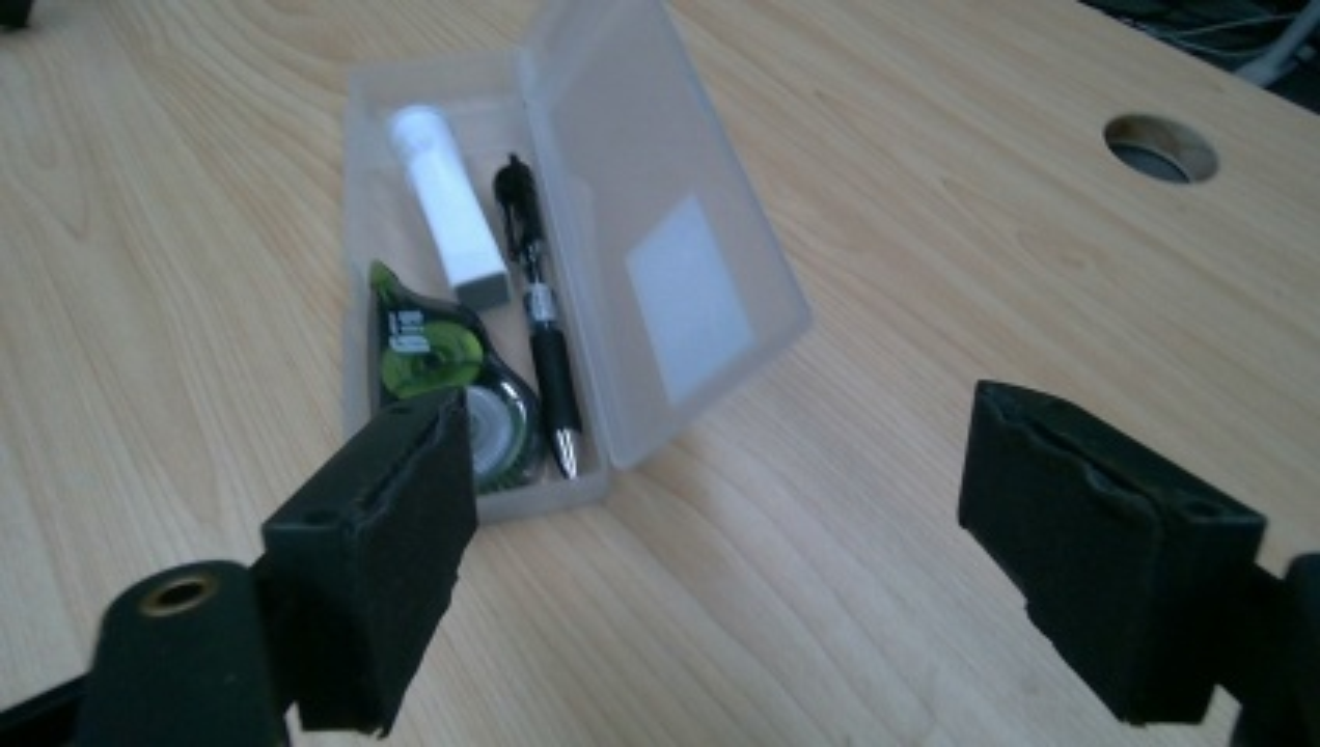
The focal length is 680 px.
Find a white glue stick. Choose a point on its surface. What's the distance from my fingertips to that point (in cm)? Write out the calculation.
Where the fingertips would meet: at (712, 412), depth ≈ 11.2 cm
White glue stick: at (443, 197), depth ≈ 24.1 cm
Ahead = object depth - fingertip depth = 24.1 - 11.2 = 12.9 cm
Right of the fingertips ≈ -8.5 cm
Down from the fingertips ≈ -6.9 cm
Distance = √(ahead² + right² + down²) = √(12.9² + (-8.5)² + (-6.9)²) = 16.9 cm
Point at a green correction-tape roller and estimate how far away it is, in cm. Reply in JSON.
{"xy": [440, 365], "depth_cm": 21.1}
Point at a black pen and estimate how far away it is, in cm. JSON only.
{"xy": [537, 319], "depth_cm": 22.6}
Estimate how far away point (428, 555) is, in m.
0.079
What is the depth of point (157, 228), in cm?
25.7
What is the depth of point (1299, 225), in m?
0.284
